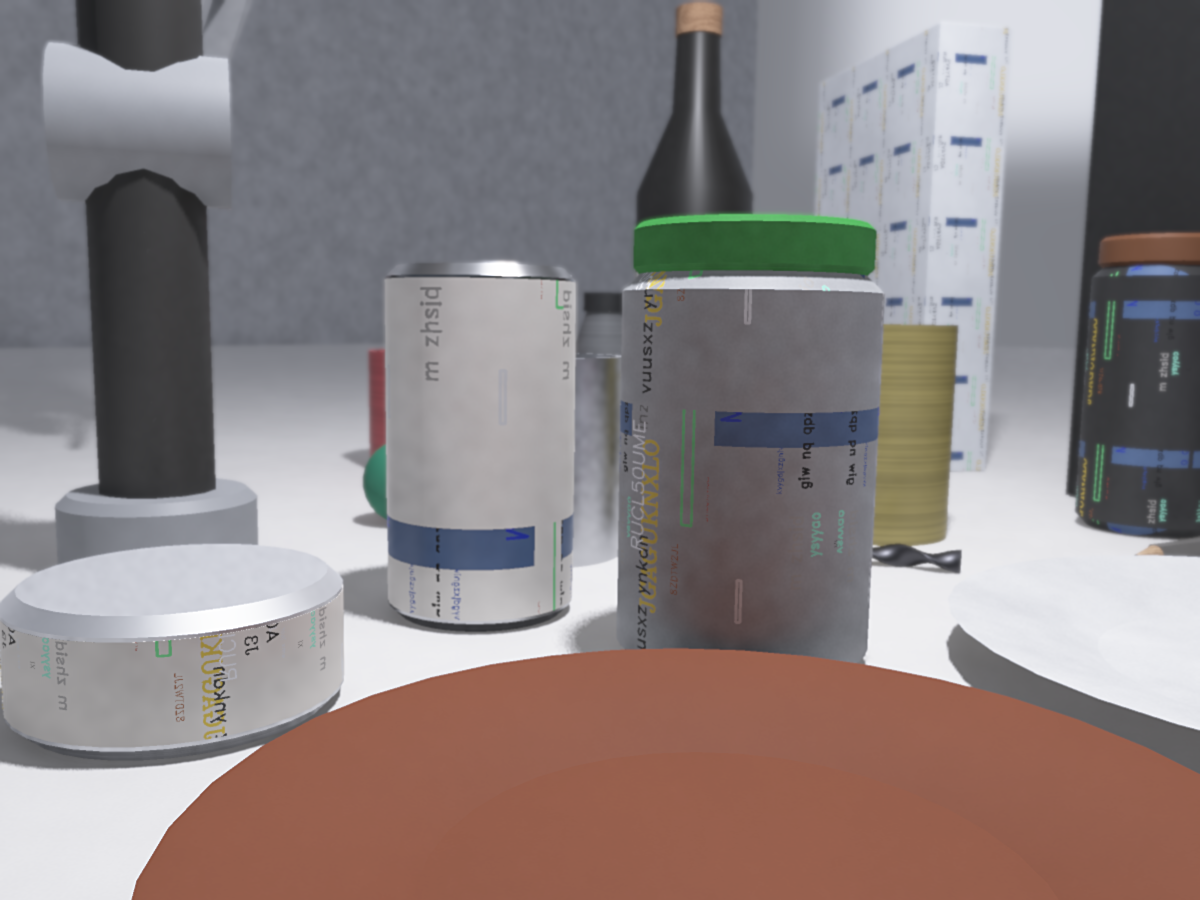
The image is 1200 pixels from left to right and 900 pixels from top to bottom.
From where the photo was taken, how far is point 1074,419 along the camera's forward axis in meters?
0.636

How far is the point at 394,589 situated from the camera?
1.166ft

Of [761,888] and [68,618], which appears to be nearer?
[761,888]

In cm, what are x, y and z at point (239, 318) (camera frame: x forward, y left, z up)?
(334.3, 116.7, 42.6)

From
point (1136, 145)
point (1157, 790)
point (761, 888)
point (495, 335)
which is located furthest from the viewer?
point (1136, 145)

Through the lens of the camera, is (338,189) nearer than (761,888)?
No

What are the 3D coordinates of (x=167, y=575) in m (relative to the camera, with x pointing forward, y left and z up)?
(0.276, 0.116, -0.034)

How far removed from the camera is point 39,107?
2.822 m

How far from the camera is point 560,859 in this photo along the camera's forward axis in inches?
7.63

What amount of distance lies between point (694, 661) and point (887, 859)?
89 millimetres

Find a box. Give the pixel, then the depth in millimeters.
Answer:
(928, 190), 708 millimeters

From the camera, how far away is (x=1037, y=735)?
0.763 feet

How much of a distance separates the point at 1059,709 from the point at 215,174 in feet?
1.099

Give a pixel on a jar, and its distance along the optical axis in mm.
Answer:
(749, 435), 278 mm

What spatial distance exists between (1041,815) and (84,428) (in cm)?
91.2

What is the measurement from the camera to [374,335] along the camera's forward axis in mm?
3767

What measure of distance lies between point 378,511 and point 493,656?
208 millimetres

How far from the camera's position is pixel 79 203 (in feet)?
9.600

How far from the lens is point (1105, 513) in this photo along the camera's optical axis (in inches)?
20.62
